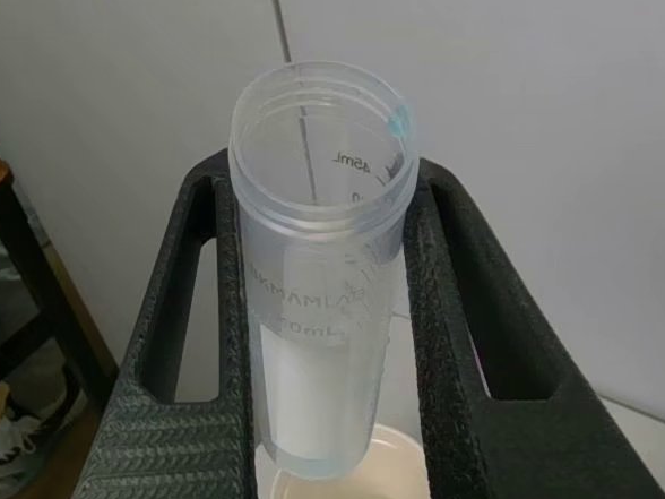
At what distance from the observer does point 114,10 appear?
49.2cm

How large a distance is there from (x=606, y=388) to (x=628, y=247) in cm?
11.7

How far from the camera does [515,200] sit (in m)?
0.407

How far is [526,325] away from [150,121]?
512mm

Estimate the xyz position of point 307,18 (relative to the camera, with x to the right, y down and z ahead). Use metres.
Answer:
(-0.015, -0.129, 0.402)

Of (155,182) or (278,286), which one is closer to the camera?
(278,286)

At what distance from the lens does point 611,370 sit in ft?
1.484

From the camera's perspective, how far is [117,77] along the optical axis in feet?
1.795

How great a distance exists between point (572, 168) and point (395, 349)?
196mm

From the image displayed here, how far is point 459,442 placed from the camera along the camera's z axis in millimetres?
82

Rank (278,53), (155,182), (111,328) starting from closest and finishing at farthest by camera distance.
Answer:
(278,53) < (155,182) < (111,328)

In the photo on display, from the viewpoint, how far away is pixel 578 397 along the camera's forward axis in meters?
0.082

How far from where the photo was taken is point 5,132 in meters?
0.737

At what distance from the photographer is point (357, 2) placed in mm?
375

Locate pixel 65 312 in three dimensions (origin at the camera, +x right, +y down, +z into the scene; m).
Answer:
(-0.376, 0.089, 1.001)

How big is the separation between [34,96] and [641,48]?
1.720ft

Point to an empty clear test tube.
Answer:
[319, 294]

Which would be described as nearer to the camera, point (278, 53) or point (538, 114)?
point (538, 114)
